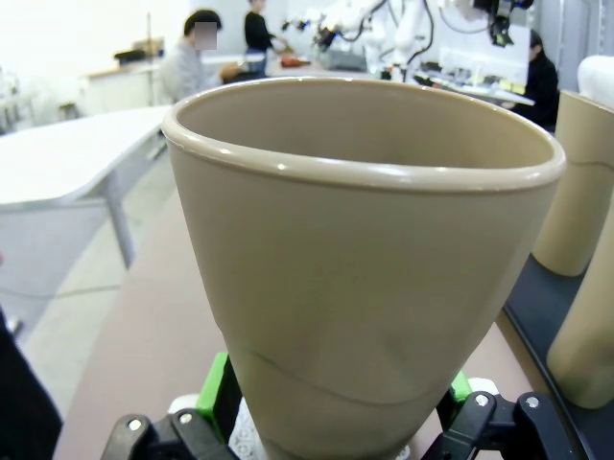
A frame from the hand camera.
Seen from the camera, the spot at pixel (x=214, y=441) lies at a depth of 7.9 centimeters.
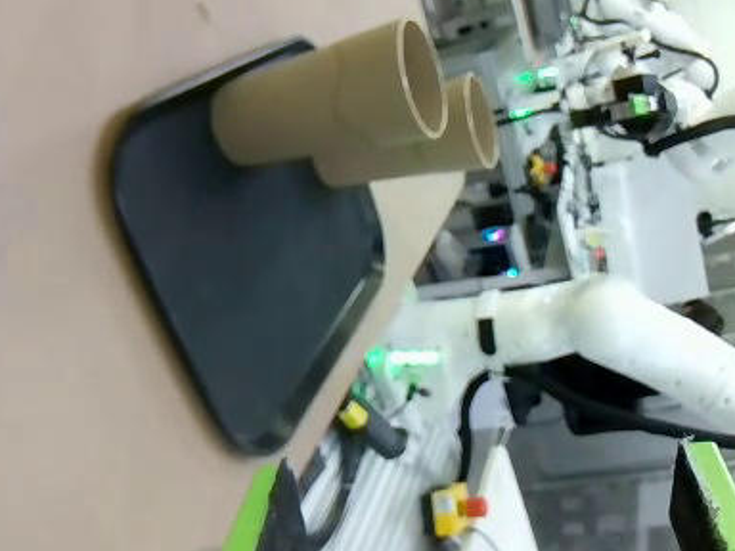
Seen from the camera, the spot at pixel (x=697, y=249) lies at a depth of 224.3 centimeters.
